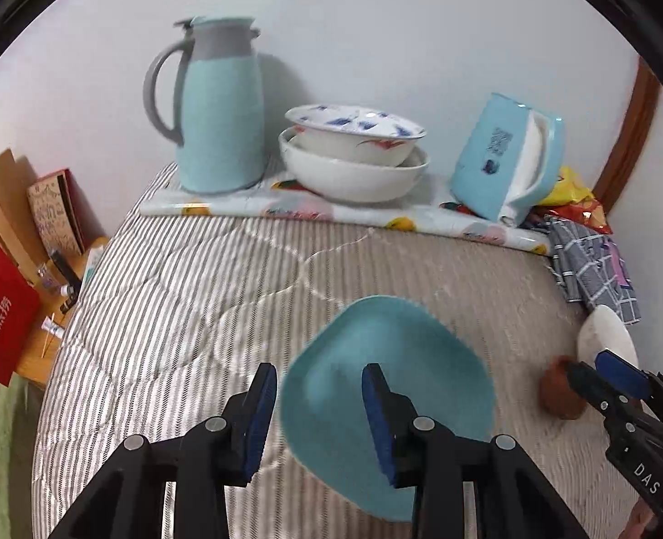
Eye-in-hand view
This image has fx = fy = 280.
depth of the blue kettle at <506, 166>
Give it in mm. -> 324 millimetres
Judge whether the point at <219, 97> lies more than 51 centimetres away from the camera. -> no
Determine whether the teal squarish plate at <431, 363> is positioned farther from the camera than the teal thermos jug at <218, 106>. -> no
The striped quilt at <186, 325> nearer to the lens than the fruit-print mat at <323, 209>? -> yes
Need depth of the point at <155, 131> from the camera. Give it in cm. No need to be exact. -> 39 centimetres
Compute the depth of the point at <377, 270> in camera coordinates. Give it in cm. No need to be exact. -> 29 centimetres
